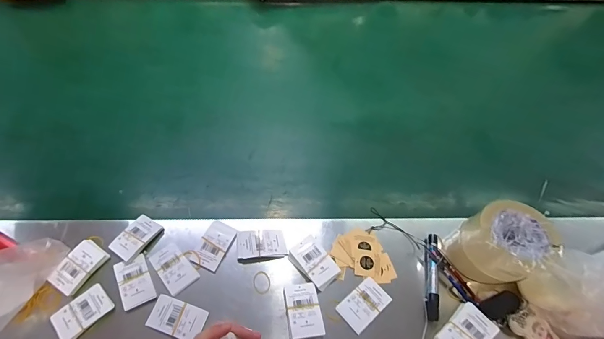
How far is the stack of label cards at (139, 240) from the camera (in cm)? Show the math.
Opposite edges: (117, 255), (153, 220)
Actual size ≈ 8.7 cm
Size in pixels = √((153 − 117)² + (255 − 220)²) = 50 px
Focal length ≈ 320 px
Distance = focal length × actual size ÷ size in pixels = 320 × 8.7 ÷ 50 = 55.7 cm
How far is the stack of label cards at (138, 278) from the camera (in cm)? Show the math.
Opposite edges: (121, 261), (136, 307)
Actual size ≈ 7.7 cm
Size in pixels = √((136 − 121)² + (307 − 261)²) = 48 px
Distance = focal length × actual size ÷ size in pixels = 320 × 7.7 ÷ 48 = 51.3 cm
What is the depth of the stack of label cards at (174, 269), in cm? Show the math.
Opposite edges: (161, 248), (186, 287)
Actual size ≈ 7.6 cm
Size in pixels = √((186 − 161)² + (287 − 248)²) = 46 px
Distance = focal length × actual size ÷ size in pixels = 320 × 7.6 ÷ 46 = 52.9 cm
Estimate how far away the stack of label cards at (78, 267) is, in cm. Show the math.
Opposite edges: (99, 246), (56, 289)
Actual size ≈ 9.8 cm
Size in pixels = √((99 − 56)² + (289 − 246)²) = 61 px
Distance = focal length × actual size ÷ size in pixels = 320 × 9.8 ÷ 61 = 51.4 cm
